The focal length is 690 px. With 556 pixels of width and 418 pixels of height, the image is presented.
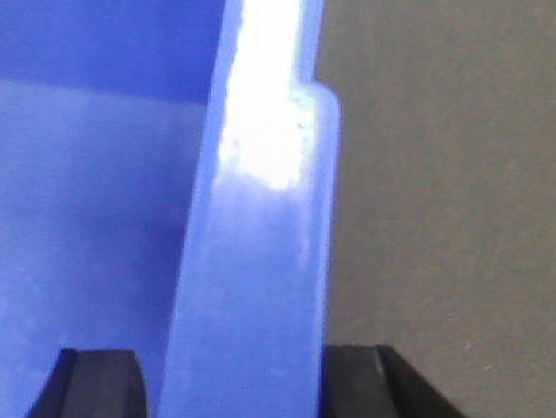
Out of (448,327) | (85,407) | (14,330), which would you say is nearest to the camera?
(85,407)

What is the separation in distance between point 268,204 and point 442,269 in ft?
1.17

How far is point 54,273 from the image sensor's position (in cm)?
27.7

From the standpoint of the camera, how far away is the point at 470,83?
1.691ft

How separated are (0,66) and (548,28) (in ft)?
1.35

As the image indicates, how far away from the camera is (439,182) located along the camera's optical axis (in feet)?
1.57

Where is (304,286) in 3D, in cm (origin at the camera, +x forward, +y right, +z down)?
(11.0, 0.4, 1.2)

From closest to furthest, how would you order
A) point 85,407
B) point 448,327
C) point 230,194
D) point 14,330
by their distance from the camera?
point 85,407
point 230,194
point 14,330
point 448,327

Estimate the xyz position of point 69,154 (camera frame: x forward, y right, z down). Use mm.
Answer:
(301, -92, -24)

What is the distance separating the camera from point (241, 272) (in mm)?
111

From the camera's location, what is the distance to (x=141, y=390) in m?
0.10

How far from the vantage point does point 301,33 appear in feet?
0.44

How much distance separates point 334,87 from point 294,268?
401mm

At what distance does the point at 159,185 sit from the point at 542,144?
311mm

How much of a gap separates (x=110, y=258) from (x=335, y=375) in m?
0.20

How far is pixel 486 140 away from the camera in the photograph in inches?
19.59

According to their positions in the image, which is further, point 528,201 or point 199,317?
point 528,201

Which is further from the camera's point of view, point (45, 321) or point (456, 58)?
point (456, 58)

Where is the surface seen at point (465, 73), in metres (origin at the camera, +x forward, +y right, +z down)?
(0.518, 0.134, -0.098)

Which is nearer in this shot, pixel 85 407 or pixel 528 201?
pixel 85 407

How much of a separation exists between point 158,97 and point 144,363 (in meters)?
0.12

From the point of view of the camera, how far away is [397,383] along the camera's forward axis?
0.10 m

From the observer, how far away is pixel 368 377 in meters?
0.10
